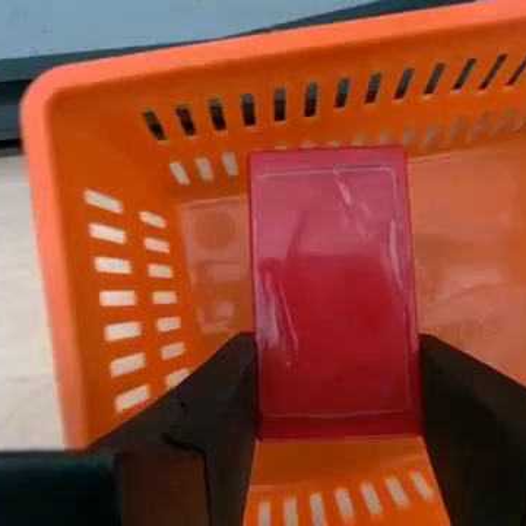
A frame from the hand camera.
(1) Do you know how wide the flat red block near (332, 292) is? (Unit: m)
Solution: 0.032 m, roughly.
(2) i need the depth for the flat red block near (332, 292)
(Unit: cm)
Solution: Close to 9.4 cm.
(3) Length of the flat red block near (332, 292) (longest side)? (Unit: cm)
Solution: 5.7 cm, roughly.
